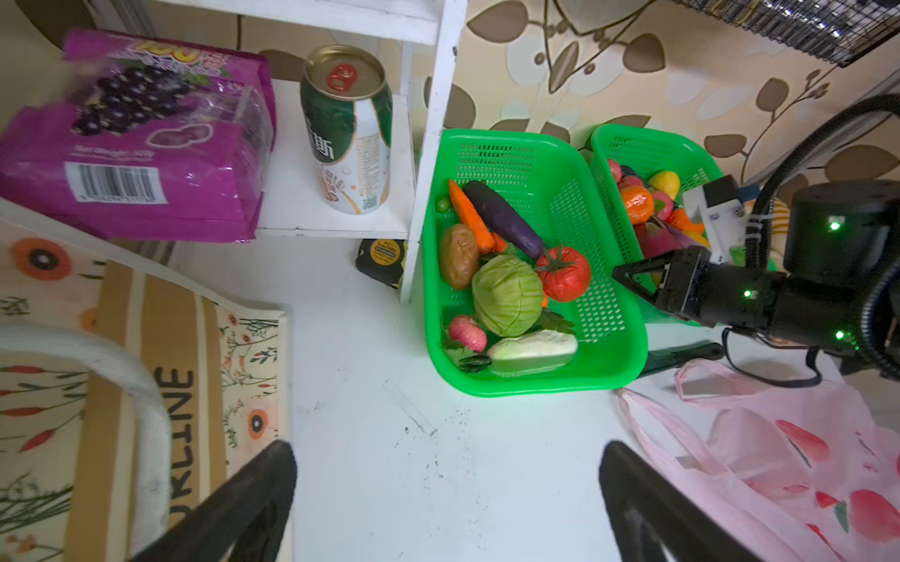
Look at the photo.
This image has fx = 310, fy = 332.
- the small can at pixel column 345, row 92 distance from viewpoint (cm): 21
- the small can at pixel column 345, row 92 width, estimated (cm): 6
